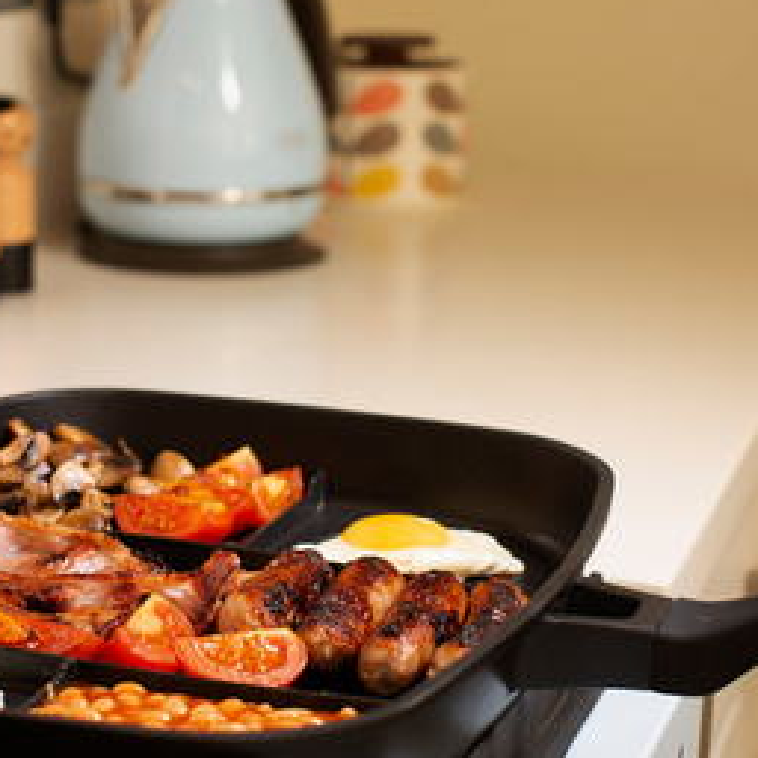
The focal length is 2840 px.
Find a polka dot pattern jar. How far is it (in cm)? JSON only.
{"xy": [398, 125], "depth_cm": 212.4}
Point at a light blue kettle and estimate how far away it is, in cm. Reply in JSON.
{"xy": [208, 96], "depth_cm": 182.6}
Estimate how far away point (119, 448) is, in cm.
141.5
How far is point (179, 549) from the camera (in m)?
1.294
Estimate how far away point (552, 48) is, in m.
2.273
